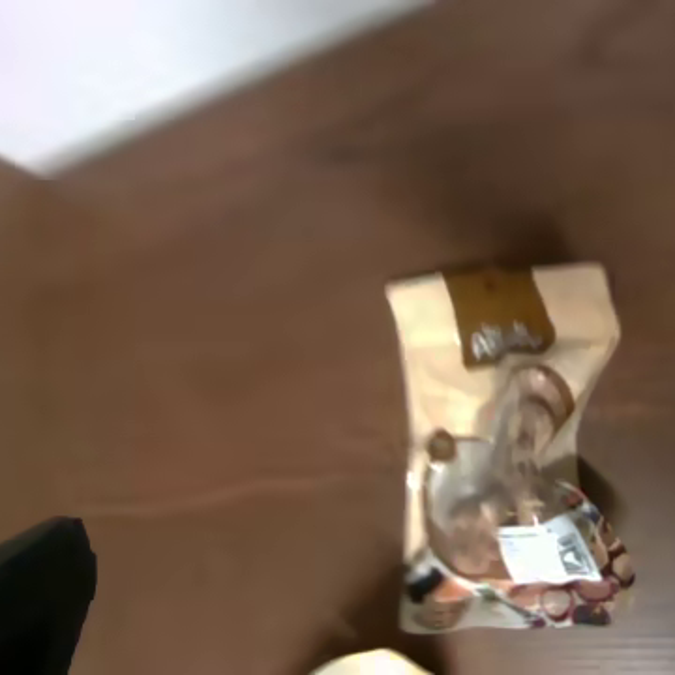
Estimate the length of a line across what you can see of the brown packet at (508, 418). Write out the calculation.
Real size ≈ 21.4 cm
Opposite edges: (502, 270), (518, 627)
Size in the image = √((518 − 502)² + (627 − 270)²) = 357 px
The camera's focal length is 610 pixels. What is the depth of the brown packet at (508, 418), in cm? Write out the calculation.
Distance = focal length × real size ÷ size in the image = 610 × 21.4 ÷ 357 = 36.6 cm
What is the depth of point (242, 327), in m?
0.499
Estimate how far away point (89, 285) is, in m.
0.570
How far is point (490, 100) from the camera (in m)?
0.453
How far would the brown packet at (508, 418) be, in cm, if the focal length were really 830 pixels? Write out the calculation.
Distance = focal length × real size ÷ size in the image = 830 × 21.4 ÷ 357 = 49.8 cm
